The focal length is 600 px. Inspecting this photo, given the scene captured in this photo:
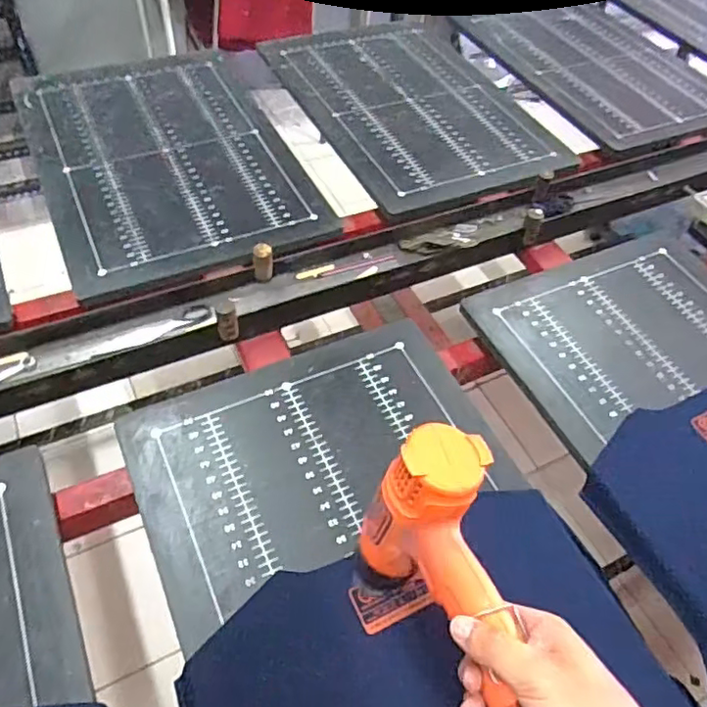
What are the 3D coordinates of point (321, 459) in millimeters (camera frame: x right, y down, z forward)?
(-36, 121, 686)

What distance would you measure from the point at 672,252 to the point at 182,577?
878 millimetres

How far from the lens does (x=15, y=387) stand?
71.6cm

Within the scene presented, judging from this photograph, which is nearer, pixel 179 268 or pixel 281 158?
pixel 179 268

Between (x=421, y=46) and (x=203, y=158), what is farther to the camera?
(x=421, y=46)

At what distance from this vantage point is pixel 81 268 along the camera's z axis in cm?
83.6

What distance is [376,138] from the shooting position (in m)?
1.108

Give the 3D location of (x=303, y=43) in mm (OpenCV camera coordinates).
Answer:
(-112, -686, 1332)

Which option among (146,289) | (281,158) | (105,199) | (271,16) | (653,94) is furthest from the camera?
(271,16)

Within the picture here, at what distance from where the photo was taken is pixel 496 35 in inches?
57.99

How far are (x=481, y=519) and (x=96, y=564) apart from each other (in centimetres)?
113.1

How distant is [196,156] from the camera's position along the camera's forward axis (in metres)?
1.035

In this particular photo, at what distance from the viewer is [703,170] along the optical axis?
109.0 cm

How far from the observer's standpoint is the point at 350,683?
21.97 inches

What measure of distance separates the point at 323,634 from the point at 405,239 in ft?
1.897

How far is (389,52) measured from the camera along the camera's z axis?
1.345 m

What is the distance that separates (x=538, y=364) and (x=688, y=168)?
0.602 metres

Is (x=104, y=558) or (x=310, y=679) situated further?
(x=104, y=558)

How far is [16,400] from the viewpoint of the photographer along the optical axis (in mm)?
715

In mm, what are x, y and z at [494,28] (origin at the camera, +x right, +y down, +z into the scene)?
(350, -804, 1489)

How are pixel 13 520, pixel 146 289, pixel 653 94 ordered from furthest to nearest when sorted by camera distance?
pixel 653 94 → pixel 146 289 → pixel 13 520

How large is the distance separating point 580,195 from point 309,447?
667 mm

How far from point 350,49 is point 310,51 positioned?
0.302 ft
